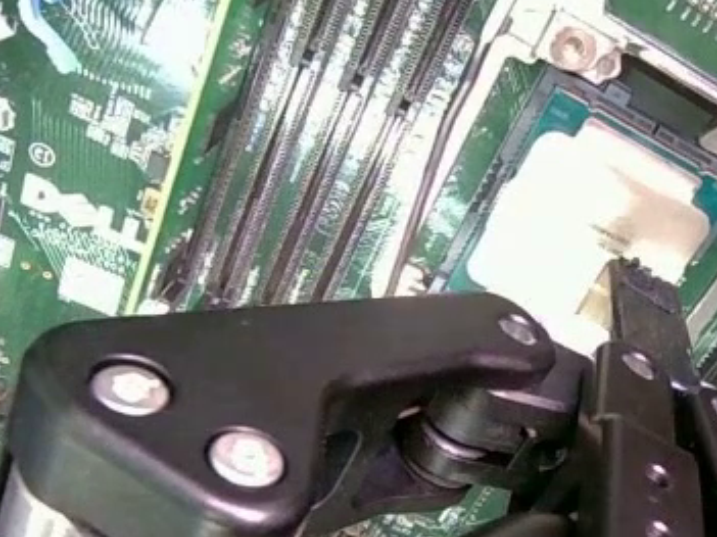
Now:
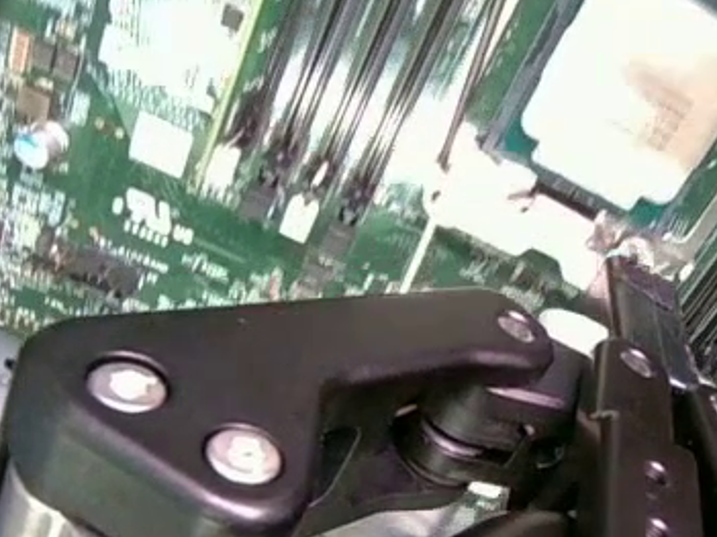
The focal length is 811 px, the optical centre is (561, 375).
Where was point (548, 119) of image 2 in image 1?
[498, 264]
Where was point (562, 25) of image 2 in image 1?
[508, 174]
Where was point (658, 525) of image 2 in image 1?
on the gripper
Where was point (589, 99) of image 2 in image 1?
[538, 246]
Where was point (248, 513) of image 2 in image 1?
on the gripper
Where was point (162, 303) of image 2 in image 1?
hidden
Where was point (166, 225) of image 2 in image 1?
hidden
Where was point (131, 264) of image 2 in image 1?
hidden
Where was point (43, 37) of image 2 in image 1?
out of view
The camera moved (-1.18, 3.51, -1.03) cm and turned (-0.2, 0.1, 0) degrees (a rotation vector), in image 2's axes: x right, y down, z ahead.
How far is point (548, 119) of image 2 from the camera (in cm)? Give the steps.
Same point in image 1: (498, 264)
Lens distortion: small
Without the rotation = (498, 264) rotated by (0.2, -0.1, 0) degrees = (497, 261)
Shift in y = 261 − 119 = 142 px
Pixels from centre = 261 − 375 = -114 px
Depth = (focal length × move down − pixels from centre × move ahead) ÷ shift = (811 × 3.51 − (-114) × (-1.03)) ÷ 142 = (2846.61 − 117.42) ÷ 142 = 2729.19 ÷ 142 = 19.2 cm
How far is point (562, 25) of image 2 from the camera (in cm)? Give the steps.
Same point in image 1: (508, 174)
Lens distortion: small
Without the rotation = (508, 174) rotated by (0.2, -0.1, 0) degrees = (507, 171)
Shift in y = 171 − 25 = 146 px
Pixels from centre = 171 − 375 = -204 px
Depth = (focal length × move down − pixels from centre × move ahead) ÷ shift = (811 × 3.51 − (-204) × (-1.03)) ÷ 146 = (2846.61 − 210.12) ÷ 146 = 2636.49 ÷ 146 = 18.1 cm
